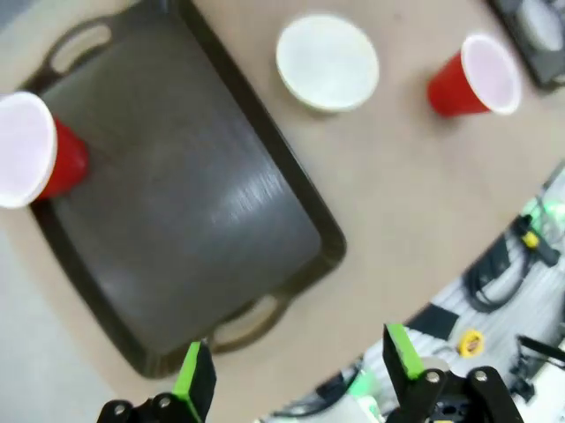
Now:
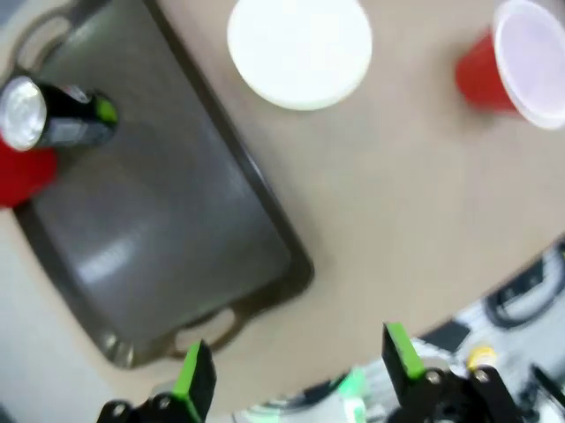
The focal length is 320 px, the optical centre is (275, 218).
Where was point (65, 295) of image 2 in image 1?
[93, 299]
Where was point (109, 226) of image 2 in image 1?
[153, 220]
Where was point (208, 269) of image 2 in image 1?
[251, 256]
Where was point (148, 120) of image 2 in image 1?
[195, 121]
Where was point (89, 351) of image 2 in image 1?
[113, 364]
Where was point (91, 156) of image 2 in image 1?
[137, 151]
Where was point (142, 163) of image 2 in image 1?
[190, 158]
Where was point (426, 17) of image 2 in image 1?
[403, 50]
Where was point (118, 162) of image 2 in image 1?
[166, 157]
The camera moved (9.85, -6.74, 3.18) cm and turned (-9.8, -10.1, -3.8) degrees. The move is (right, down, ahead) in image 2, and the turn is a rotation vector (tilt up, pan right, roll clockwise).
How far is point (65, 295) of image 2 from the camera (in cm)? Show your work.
In image 1: (93, 299)
Lens distortion: too large to triangulate
Depth by eye ≈ 30.6 cm
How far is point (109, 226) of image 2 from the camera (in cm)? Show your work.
In image 1: (153, 220)
Lens distortion: too large to triangulate
Depth by eye ≈ 29.0 cm
